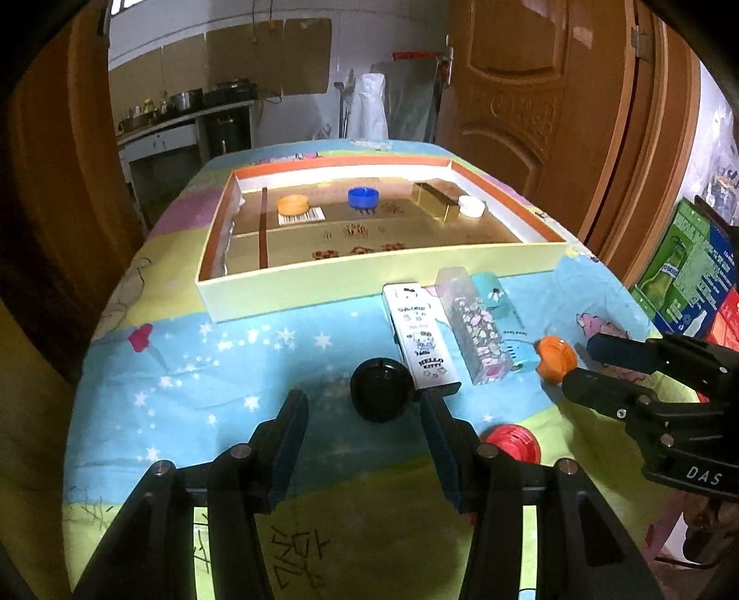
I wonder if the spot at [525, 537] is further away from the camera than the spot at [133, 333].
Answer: No.
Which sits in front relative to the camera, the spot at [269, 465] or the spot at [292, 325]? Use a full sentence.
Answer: Of the spot at [269, 465] and the spot at [292, 325], nearest the camera position is the spot at [269, 465].
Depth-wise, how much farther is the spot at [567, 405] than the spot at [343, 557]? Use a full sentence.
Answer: The spot at [567, 405] is more remote from the camera than the spot at [343, 557] by 2.0 in.
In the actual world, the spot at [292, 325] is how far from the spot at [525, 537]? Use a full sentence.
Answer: From the spot at [292, 325] to the spot at [525, 537] it is 6.7 in.
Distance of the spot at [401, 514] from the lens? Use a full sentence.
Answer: The distance between the lens and the spot at [401, 514] is 3.9 in.
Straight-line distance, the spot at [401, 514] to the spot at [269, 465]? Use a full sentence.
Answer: As the crow flies, the spot at [401, 514] to the spot at [269, 465] is 2.5 in.
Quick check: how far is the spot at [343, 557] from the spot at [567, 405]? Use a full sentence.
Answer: As the crow flies, the spot at [343, 557] to the spot at [567, 405] is 5.8 in.
